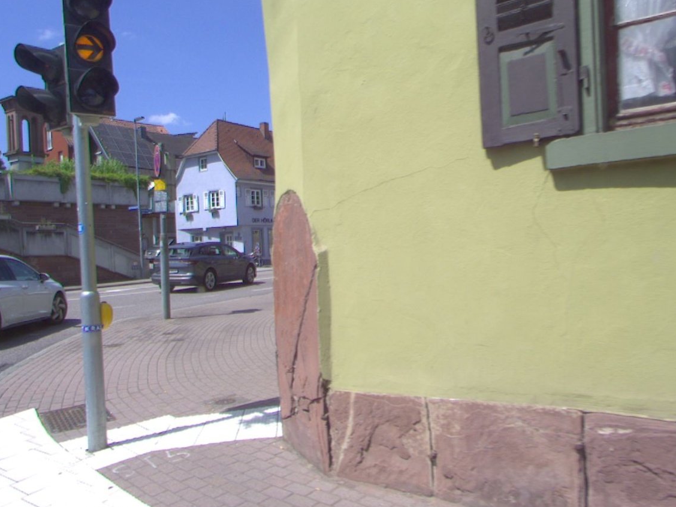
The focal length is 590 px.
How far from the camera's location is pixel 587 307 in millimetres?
2646

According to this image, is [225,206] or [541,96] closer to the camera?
[541,96]

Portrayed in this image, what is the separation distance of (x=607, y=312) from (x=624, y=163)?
64 centimetres

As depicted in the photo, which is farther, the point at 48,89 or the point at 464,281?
the point at 48,89

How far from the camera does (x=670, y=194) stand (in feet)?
8.03

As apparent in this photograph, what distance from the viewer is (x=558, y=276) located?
2732 mm

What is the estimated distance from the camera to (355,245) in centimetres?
343

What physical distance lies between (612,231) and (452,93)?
1054 millimetres

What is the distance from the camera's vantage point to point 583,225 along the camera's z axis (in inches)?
105

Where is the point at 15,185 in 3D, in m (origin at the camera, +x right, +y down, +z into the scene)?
(-15.49, -3.17, 29.75)

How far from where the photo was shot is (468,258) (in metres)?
3.01

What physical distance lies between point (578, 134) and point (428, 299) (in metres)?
1.10

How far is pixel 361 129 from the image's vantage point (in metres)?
3.36

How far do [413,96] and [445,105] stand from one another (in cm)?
21

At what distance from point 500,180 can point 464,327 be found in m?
0.75

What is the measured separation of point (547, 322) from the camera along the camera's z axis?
2.75 m

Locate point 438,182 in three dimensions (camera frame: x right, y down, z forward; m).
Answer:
(0.54, -0.36, 3.07)

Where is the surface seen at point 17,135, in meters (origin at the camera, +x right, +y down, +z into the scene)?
(-18.05, -6.40, 34.78)

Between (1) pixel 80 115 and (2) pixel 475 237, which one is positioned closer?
(2) pixel 475 237

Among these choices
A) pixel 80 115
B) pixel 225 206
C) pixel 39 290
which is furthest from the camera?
pixel 225 206

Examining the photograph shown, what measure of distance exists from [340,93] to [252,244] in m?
38.9

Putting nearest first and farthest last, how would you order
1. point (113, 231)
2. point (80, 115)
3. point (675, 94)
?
point (675, 94) < point (80, 115) < point (113, 231)

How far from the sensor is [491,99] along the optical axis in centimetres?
283
